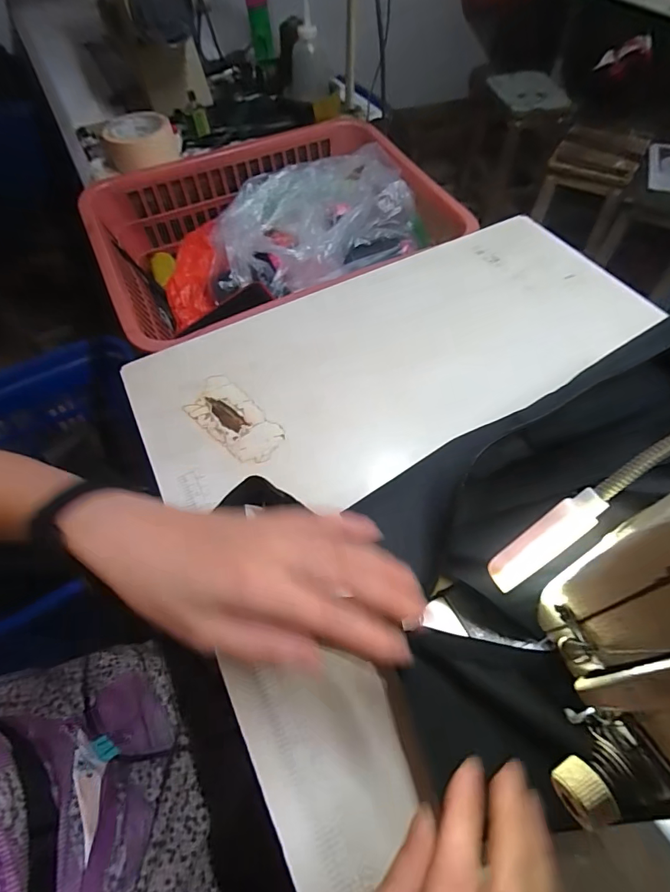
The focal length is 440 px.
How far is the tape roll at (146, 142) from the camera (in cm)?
68.7
